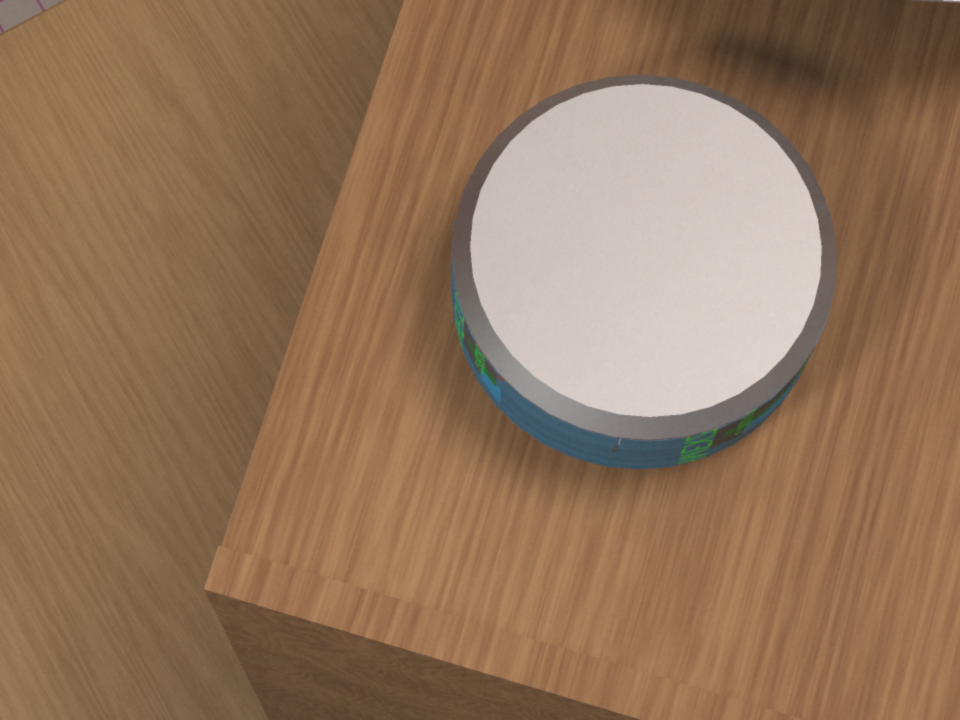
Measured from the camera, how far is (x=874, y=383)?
558mm

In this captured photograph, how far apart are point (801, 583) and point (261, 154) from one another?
45.9 cm

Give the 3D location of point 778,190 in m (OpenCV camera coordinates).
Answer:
(0.066, -0.037, 0.534)

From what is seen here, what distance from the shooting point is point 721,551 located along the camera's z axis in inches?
21.53

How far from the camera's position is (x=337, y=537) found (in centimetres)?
54.6

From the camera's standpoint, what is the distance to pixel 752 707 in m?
0.536

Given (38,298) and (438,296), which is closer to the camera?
(438,296)

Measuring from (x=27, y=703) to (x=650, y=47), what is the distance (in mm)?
425

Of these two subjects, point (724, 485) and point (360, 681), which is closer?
point (724, 485)

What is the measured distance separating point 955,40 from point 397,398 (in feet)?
0.528

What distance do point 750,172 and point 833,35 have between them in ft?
0.214

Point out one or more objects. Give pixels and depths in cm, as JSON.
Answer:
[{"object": "can", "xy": [641, 271], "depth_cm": 52.8}]

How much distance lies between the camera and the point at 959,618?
543 mm

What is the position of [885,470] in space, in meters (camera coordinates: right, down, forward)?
(0.093, 0.025, 0.553)

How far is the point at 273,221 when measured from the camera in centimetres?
94.7

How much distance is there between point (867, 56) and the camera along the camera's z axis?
582 millimetres

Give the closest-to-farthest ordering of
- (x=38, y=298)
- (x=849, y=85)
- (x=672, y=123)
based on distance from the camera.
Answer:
1. (x=672, y=123)
2. (x=849, y=85)
3. (x=38, y=298)

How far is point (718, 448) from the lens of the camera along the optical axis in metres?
0.545
